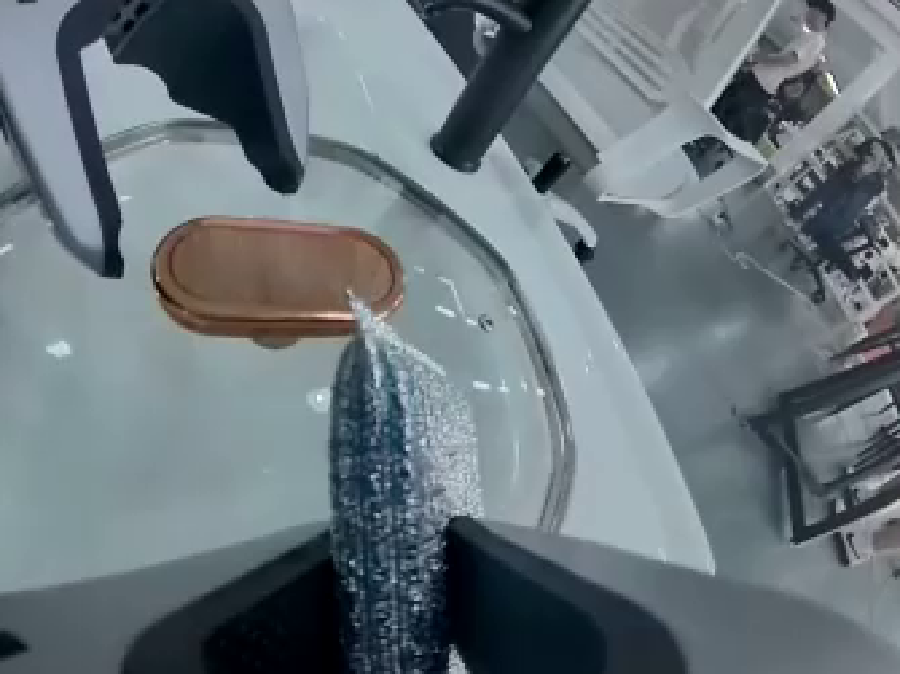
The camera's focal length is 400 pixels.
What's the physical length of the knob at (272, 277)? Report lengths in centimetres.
~7.3 cm.
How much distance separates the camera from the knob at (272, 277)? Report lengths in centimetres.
~11.1 cm.
